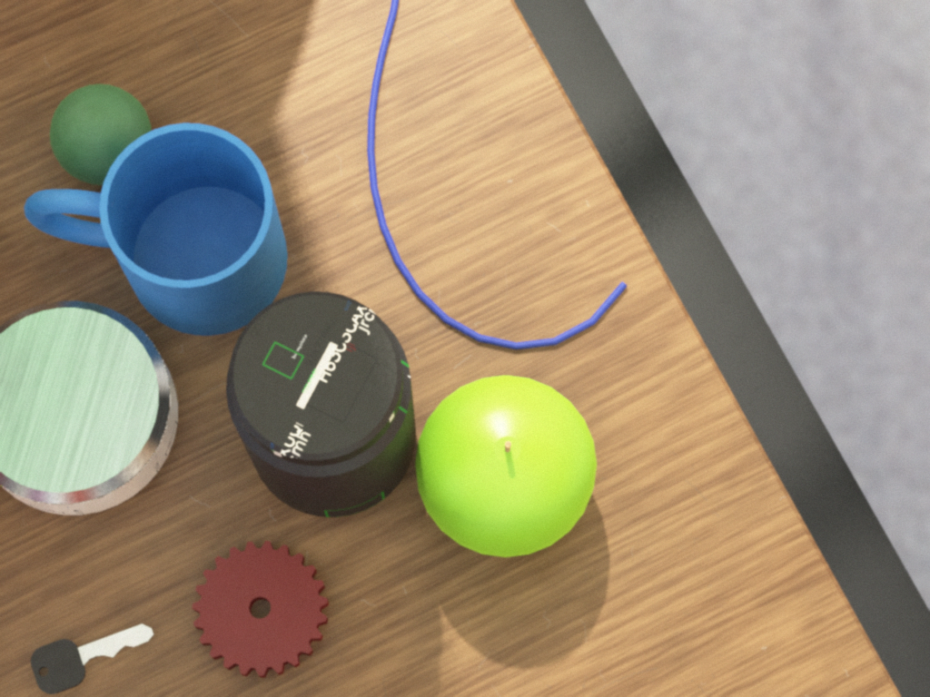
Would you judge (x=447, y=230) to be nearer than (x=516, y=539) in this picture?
No

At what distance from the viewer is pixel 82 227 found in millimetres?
905

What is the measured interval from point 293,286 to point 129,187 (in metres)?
0.086

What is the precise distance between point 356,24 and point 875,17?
1.306 ft

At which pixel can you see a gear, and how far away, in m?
(249,587), 0.884 m

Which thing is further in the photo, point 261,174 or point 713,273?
point 713,273

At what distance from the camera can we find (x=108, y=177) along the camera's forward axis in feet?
2.812

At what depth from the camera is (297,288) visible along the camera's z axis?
0.925m

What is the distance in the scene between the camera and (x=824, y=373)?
1.684 metres

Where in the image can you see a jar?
(322, 403)

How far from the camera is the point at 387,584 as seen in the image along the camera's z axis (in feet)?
2.932

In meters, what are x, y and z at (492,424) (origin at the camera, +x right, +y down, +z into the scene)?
(0.011, 0.030, 0.843)

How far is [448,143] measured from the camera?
0.941 meters

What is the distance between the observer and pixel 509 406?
2.779ft

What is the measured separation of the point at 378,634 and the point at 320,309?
15.9 cm

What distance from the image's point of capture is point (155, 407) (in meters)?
0.876

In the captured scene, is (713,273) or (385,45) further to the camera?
(713,273)

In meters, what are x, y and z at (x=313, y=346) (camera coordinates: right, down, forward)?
(-0.056, -0.001, 0.799)

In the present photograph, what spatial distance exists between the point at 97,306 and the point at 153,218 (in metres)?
0.057
